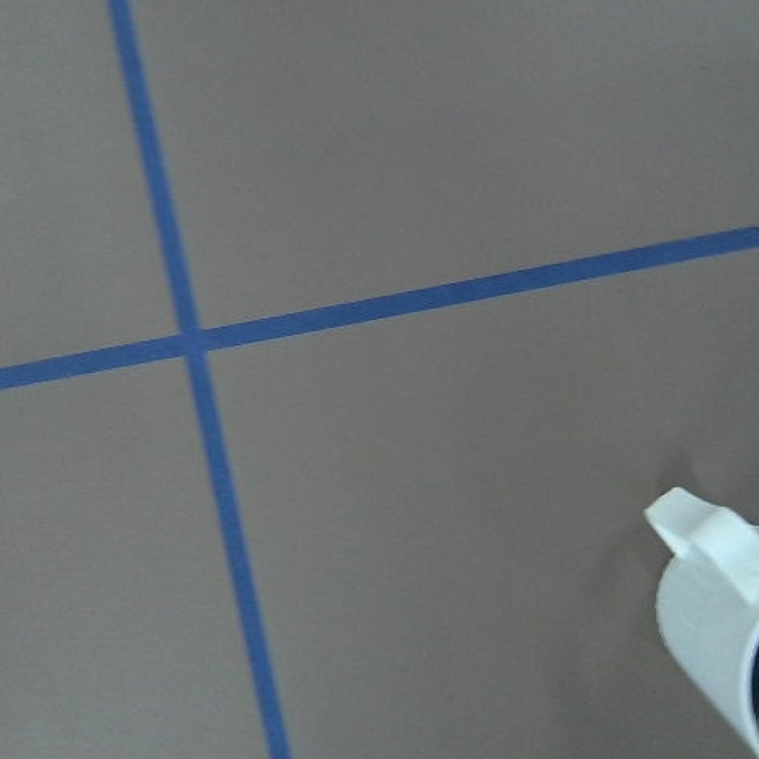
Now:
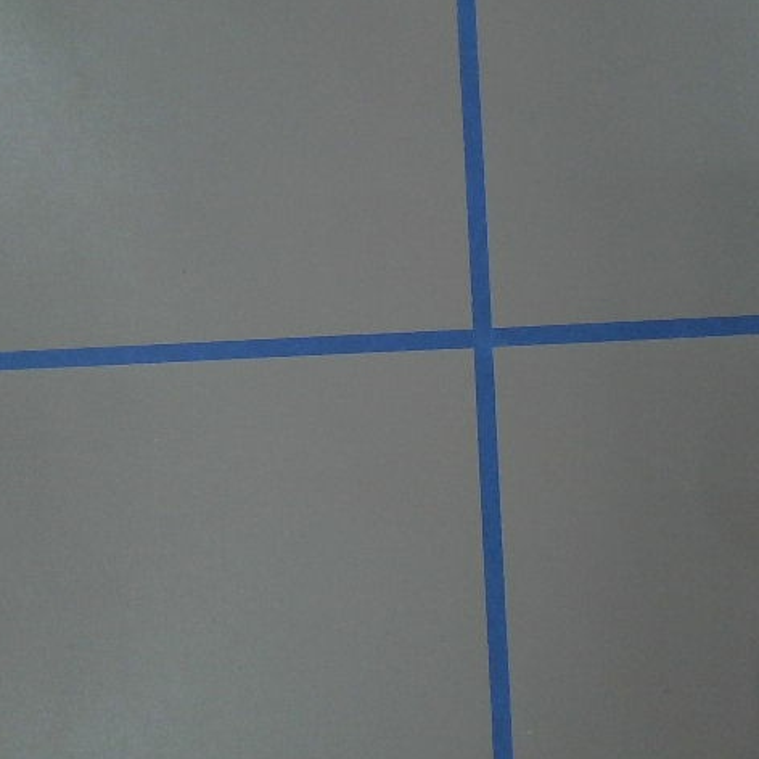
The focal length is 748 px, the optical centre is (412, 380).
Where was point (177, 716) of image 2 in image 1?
out of view
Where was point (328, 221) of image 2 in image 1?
[150, 216]
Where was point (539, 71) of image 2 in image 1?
[359, 25]
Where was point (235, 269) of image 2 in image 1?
[55, 282]
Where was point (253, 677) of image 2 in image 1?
[136, 716]
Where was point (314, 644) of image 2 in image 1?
[196, 672]
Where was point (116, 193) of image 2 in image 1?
out of view
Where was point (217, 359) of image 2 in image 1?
[49, 383]
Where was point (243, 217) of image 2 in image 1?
[56, 224]
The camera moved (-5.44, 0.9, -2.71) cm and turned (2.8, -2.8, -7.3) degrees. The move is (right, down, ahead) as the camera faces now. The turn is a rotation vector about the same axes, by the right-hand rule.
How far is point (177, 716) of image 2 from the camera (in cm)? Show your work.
Same point in image 1: out of view, so can't triangulate
Depth by eye ≈ 38.8 cm
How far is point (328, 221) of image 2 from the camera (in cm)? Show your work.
Same point in image 1: (150, 216)
Lens distortion: small
With the camera's turn undone = (150, 216) rotated by (-2.8, 2.8, 7.3) degrees = (213, 227)
Parallax in x = 213 - 328 = -115 px
Pixels from centre = 213 - 412 = -199 px
Depth = (focal length × move right - pixels from centre × move ahead) / parallax = (748 × (-5.44) - (-199) × (-2.71)) / (-115) = (-4069.12 - 539.29) / (-115) = -4608.41 / (-115) = 40.1 cm
